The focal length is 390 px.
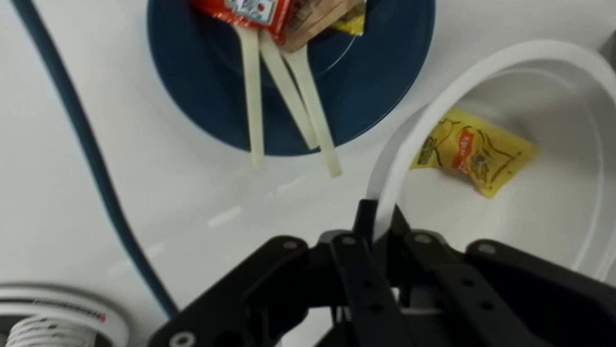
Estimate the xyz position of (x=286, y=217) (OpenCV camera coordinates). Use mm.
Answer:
(-26, 52, 457)

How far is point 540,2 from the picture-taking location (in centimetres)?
32.6

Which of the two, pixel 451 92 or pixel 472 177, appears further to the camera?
pixel 472 177

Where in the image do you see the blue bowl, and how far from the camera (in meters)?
(381, 91), 0.291 meters

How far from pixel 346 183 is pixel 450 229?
220mm

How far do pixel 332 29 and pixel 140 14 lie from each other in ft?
0.461

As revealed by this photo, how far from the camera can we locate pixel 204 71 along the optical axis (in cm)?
28.2

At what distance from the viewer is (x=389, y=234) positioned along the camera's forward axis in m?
0.141

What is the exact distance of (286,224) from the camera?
1.522 ft

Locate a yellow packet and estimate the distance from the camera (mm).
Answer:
(474, 152), 206 mm

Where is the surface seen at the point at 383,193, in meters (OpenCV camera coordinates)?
(0.027, 0.007, 0.142)

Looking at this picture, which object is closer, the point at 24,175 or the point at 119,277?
the point at 24,175

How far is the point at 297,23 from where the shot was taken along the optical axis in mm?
261

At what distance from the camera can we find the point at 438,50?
1.105 feet

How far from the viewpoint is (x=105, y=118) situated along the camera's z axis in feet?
1.078

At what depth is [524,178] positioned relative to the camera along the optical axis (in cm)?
21.0

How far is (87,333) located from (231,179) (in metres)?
0.321

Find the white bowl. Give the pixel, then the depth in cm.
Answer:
(546, 219), 20.7 cm

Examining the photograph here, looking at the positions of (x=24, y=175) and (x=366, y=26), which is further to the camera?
(x=24, y=175)

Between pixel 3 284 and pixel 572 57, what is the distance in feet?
1.888

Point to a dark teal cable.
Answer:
(84, 139)
